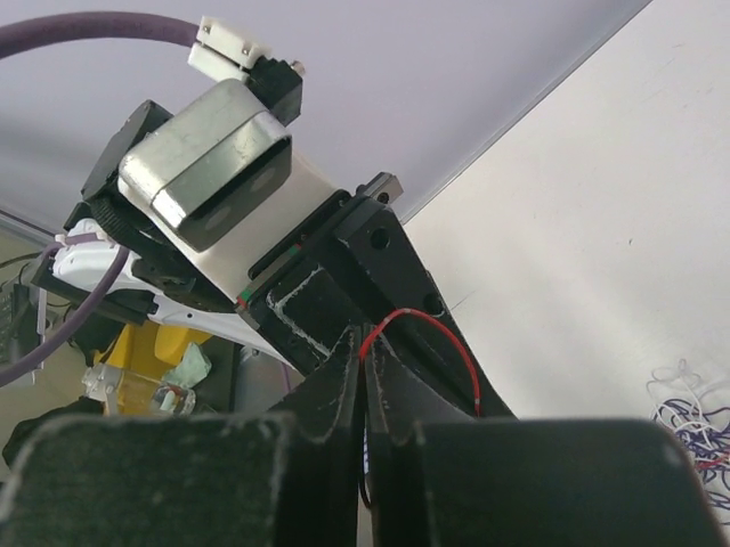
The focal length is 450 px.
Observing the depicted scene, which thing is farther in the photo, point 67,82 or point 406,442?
point 67,82

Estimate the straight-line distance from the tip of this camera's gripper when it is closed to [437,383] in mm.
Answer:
40

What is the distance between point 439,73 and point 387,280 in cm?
63.5

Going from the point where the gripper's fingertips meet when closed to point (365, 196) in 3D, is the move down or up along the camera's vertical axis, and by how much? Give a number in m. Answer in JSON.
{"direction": "up", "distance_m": 0.048}

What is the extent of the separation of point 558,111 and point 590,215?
0.668 feet

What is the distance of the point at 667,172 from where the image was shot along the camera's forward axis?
1.653 ft

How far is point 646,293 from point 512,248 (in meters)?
0.176

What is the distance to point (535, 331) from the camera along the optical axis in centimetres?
52.6

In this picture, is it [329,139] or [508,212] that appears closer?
[508,212]

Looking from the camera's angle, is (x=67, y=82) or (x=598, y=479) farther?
(x=67, y=82)

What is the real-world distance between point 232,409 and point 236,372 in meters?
0.081

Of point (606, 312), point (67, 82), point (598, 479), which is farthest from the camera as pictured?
point (67, 82)

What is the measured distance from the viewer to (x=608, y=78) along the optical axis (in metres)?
0.620

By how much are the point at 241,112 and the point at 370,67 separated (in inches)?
23.90

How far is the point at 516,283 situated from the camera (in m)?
0.573

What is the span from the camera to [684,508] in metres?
0.030

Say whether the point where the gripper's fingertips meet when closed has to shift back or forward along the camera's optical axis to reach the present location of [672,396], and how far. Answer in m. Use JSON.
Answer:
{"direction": "forward", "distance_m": 0.259}

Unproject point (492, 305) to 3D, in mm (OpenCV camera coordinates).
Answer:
(164, 35, 581)

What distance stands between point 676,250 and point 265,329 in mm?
472

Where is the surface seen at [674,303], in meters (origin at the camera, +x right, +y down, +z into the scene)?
(0.308, 0.024, 0.441)

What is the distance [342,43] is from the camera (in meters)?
0.630

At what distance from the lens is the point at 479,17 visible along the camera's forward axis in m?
0.656

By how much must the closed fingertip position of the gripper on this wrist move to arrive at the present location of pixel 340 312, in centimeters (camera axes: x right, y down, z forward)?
(-0.8, -0.6, 0.7)

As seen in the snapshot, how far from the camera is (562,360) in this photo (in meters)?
0.490

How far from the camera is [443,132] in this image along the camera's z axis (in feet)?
2.515

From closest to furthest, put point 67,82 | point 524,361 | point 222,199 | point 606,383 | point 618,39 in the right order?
point 222,199 < point 606,383 < point 524,361 < point 67,82 < point 618,39

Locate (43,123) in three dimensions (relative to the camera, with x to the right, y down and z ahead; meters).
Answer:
(-0.442, -0.214, 0.604)
